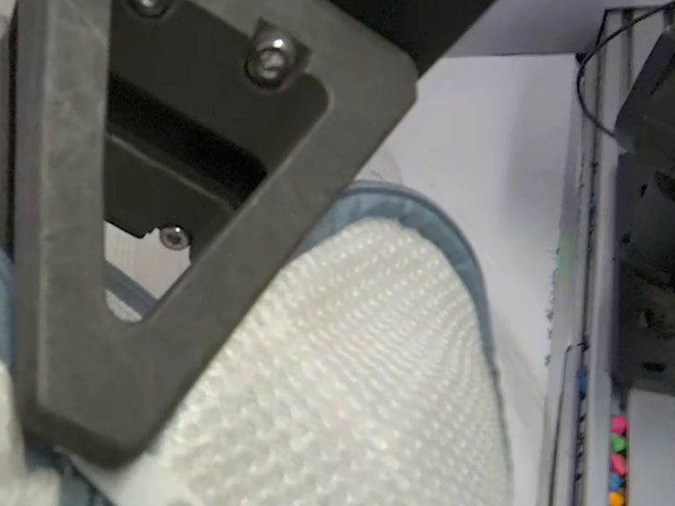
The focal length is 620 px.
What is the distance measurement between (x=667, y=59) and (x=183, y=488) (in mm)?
380

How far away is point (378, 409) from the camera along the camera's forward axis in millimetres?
102

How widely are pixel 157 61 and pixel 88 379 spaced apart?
5.3cm

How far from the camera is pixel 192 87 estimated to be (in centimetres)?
10.2

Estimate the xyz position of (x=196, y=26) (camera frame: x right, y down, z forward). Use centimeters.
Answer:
(-2.2, -3.3, 9.7)

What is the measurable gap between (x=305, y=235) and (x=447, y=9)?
0.04m

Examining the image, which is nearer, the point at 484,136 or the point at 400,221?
the point at 400,221

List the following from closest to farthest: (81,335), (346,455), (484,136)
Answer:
1. (81,335)
2. (346,455)
3. (484,136)

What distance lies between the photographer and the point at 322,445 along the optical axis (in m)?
0.09

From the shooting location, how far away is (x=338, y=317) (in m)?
0.10

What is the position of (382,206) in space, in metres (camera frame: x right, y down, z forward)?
(0.007, -0.008, 0.122)

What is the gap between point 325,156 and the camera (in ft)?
0.33

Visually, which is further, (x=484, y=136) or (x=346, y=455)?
(x=484, y=136)

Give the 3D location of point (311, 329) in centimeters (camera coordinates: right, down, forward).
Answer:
(-0.4, 1.1, 9.8)

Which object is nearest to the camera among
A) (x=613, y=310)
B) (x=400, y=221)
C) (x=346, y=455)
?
(x=346, y=455)

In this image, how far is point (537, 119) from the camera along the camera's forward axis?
63.0 cm

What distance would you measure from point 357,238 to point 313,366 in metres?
0.03

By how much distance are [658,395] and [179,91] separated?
0.41 metres

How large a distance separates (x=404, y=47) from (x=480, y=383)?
0.06 metres

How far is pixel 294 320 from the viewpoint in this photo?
0.10 m

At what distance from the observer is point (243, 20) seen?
0.10 metres

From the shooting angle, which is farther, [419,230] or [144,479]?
[419,230]

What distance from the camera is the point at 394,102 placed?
0.11 meters
